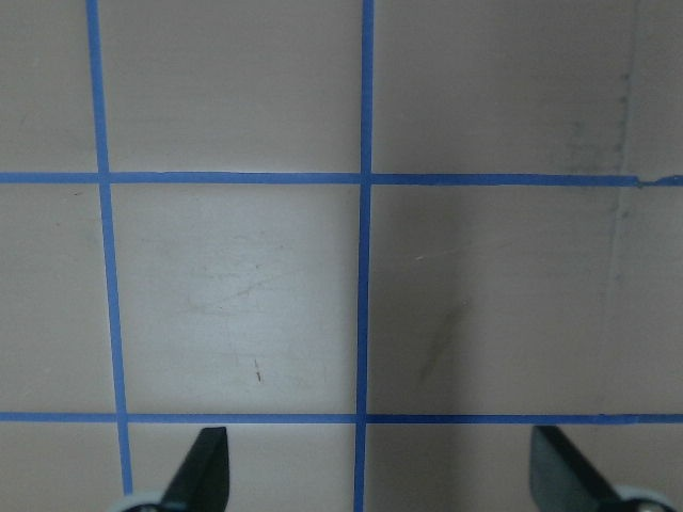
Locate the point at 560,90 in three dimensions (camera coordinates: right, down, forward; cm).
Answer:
(19.4, -14.9, 44.5)

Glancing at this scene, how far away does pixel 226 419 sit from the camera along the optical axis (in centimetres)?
50.1

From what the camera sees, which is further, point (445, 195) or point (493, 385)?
point (493, 385)

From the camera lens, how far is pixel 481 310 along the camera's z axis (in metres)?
0.482

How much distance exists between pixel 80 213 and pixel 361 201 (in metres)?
0.263

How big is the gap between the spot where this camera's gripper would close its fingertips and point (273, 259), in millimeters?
326

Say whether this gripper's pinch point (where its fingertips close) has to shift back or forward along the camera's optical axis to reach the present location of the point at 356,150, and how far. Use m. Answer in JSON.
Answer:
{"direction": "forward", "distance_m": 0.293}

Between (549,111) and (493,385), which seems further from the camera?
(493,385)

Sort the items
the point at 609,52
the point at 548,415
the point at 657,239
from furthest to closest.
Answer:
the point at 548,415 > the point at 657,239 > the point at 609,52

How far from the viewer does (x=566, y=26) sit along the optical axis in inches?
17.11

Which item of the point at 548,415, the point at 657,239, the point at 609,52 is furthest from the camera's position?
the point at 548,415

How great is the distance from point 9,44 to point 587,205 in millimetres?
545

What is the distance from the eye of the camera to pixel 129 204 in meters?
0.461

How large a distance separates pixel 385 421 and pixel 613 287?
260 mm

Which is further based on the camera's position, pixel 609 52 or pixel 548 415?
pixel 548 415

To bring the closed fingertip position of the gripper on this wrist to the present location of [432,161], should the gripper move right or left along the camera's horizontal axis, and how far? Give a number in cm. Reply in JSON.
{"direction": "right", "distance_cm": 6.8}

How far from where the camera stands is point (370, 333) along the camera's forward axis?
1.593 ft

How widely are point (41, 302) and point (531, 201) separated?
480mm

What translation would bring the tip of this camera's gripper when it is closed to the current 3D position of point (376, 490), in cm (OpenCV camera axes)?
(2.0, 18.8, 35.7)

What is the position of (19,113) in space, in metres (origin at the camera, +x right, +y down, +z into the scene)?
(-0.296, -0.129, 0.446)

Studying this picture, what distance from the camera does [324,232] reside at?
467mm

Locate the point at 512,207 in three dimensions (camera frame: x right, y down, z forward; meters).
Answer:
(0.157, -0.045, 0.464)

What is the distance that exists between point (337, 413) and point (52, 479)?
0.307 meters

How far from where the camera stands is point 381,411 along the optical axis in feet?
1.643

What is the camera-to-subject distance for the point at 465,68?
44.1 cm

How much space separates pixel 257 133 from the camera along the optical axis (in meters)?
0.450

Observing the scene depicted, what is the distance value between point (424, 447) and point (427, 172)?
11.03 inches
